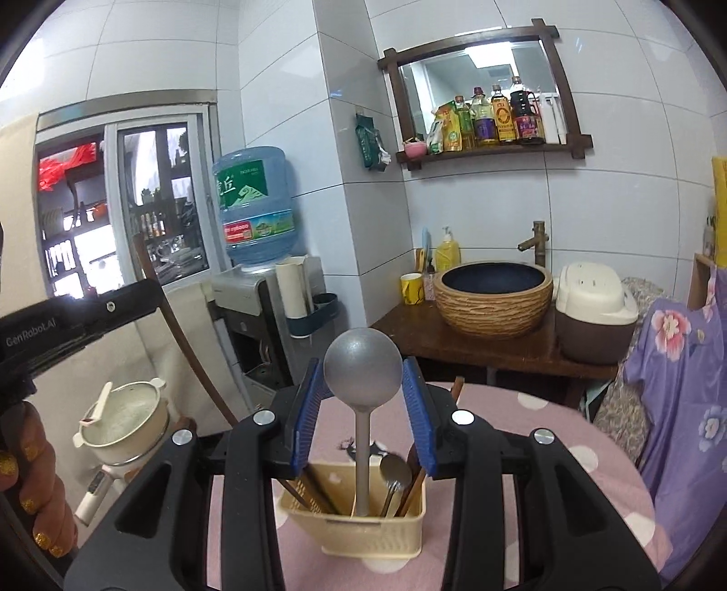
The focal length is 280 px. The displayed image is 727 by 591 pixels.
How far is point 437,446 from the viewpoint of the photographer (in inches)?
2.76

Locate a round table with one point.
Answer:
(617, 479)

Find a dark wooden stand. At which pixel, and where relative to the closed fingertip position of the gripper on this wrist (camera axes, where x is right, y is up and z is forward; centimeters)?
[477, 341], offset (32.1, -9.5, 59.9)

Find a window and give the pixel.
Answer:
(122, 204)

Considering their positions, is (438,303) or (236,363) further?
(236,363)

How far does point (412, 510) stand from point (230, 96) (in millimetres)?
1426

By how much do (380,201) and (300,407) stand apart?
97.3cm

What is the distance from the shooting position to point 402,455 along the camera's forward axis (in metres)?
0.421

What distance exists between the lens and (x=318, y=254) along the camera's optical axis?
38.32 inches

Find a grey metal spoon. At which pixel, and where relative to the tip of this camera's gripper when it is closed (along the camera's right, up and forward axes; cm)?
[363,368], offset (-0.1, 0.4, -1.0)

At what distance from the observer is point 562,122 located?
2.028 feet

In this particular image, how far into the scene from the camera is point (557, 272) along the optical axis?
86.1 centimetres

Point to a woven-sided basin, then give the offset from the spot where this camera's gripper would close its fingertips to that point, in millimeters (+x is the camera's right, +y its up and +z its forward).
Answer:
(493, 295), offset (327, 33, 518)

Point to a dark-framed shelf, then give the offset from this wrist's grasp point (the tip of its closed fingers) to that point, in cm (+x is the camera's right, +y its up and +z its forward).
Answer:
(492,152), offset (45.7, 53.4, 68.4)

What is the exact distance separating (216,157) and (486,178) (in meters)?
1.061

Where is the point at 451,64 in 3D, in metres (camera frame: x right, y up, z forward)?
(0.353, 0.908, 0.782)

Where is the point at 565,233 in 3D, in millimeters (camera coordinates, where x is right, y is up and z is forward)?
(736, 220, 801)

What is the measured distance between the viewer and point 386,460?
0.788 feet

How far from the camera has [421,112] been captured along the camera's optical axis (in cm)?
94.9

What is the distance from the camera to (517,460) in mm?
60

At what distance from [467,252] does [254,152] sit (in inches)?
33.96

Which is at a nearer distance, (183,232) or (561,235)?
(561,235)

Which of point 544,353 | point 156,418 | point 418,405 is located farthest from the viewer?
point 544,353
